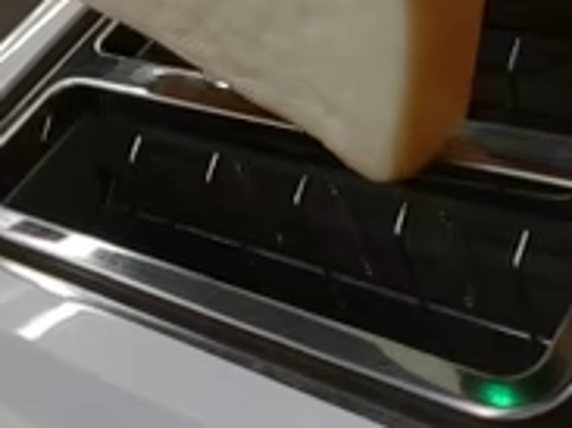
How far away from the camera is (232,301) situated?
16.1 centimetres

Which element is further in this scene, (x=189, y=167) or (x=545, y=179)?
(x=189, y=167)

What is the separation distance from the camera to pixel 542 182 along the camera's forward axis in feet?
0.517

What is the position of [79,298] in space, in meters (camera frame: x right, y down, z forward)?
(-0.038, 0.016, 0.175)

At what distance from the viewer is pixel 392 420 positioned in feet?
0.442

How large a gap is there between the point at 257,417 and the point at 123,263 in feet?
0.158

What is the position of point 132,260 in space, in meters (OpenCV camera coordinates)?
(-0.029, 0.009, 0.177)

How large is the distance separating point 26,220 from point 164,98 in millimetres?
40

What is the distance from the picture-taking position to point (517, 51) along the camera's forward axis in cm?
19.6

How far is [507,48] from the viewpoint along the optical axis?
0.647 ft

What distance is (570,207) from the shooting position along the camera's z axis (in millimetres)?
158

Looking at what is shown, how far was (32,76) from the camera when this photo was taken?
23.1cm

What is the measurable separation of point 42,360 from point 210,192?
5.4cm

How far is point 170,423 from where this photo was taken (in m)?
0.154

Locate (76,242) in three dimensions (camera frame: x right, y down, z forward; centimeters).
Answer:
(-4.1, 0.6, 18.7)

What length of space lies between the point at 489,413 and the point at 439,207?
52 mm

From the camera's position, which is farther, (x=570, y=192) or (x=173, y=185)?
(x=173, y=185)

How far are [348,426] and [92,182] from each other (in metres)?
0.104

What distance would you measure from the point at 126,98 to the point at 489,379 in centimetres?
11.8

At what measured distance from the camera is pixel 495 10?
0.654 feet

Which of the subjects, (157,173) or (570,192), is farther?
(157,173)
